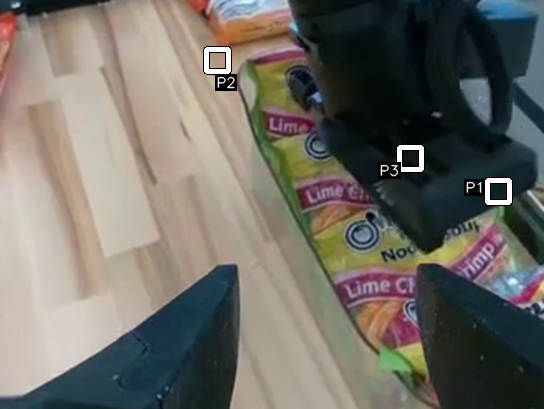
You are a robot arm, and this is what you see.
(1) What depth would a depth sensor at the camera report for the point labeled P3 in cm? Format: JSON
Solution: {"value_cm": 23.6}
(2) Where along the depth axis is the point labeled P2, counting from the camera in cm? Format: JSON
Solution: {"value_cm": 51.7}
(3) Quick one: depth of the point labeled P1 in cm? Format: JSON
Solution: {"value_cm": 21.9}
